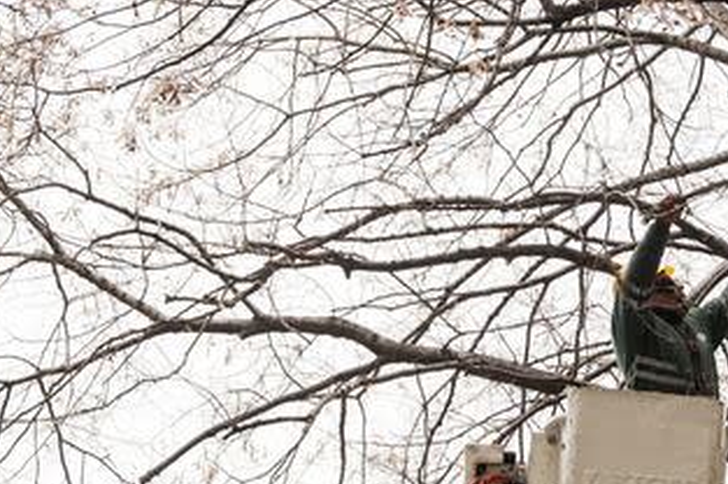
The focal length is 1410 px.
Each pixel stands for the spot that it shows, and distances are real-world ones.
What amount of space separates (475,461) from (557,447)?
0.34m

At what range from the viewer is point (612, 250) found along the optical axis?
6163 millimetres

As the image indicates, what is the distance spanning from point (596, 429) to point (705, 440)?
262mm

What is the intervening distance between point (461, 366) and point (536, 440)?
2345mm

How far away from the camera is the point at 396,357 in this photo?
6.33 metres

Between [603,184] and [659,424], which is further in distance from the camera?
[603,184]

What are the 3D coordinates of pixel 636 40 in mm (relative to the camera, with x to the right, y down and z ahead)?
(1277, -942, 6610)

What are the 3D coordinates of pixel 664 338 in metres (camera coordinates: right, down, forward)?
(0.95, 0.31, 4.44)

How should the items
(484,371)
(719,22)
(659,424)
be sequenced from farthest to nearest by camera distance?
(719,22) > (484,371) > (659,424)

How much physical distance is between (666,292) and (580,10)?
6.25 ft

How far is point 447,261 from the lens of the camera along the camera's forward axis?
21.5 ft

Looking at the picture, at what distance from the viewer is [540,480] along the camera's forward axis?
3540mm

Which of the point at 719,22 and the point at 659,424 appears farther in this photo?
the point at 719,22

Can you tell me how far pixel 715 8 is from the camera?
829 cm

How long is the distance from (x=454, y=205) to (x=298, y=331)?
99 cm

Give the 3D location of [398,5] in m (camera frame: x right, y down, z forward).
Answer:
(0.15, -1.01, 6.07)

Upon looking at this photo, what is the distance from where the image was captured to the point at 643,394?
11.0 ft

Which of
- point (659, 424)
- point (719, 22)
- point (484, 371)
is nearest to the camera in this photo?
point (659, 424)

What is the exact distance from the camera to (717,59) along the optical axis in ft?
24.0

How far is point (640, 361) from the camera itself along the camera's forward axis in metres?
4.39

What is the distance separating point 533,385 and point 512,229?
2.69 feet

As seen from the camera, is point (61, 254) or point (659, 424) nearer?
point (659, 424)

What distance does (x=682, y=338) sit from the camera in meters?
4.50
